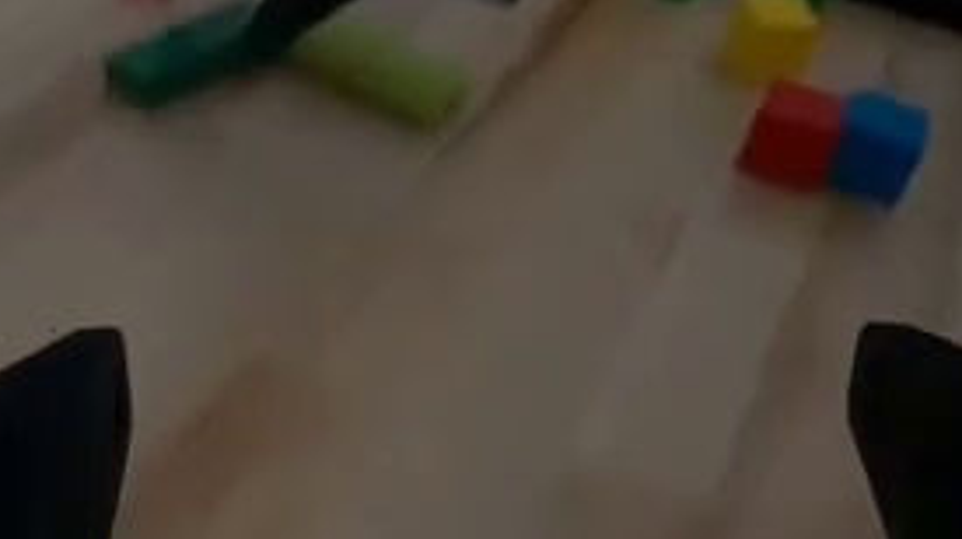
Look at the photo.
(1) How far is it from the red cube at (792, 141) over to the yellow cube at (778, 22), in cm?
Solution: about 7.5 centimeters
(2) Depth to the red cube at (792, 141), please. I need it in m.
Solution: about 0.435 meters
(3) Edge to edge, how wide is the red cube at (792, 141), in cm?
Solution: about 3.2 centimeters
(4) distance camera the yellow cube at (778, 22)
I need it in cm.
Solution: about 48.7 centimeters
